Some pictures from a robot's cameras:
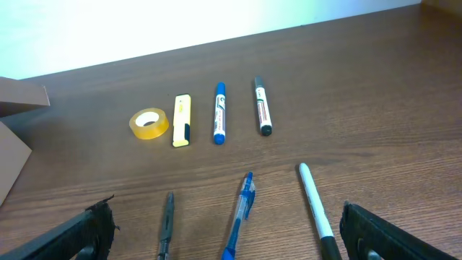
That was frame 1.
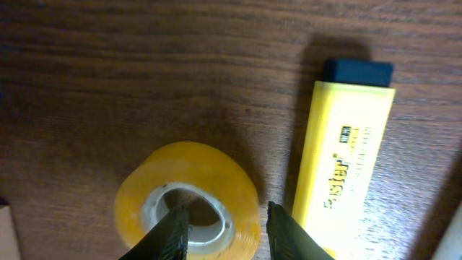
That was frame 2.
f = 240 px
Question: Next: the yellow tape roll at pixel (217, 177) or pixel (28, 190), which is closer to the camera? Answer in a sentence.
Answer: The closer one is the yellow tape roll at pixel (217, 177).

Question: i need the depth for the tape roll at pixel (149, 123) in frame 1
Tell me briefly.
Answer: Depth: 36.4 centimeters.

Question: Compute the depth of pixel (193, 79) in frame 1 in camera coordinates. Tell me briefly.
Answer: 46.3 centimeters or so.

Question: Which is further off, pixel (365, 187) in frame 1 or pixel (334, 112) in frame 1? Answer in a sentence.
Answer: Pixel (334, 112) in frame 1 is further.

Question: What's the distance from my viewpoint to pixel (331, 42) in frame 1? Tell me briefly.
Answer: 49.9 centimeters, roughly.

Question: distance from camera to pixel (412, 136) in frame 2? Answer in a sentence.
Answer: That's 9.4 centimeters.

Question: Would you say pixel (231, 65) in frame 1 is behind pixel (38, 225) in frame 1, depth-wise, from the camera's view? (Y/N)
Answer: Y

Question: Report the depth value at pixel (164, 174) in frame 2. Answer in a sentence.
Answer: The depth is 8.6 centimeters.

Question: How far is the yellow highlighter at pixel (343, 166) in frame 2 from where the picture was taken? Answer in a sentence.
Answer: Its depth is about 8.5 centimeters.

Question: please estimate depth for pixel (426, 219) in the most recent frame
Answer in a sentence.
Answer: It's roughly 10.3 centimeters from the lens.

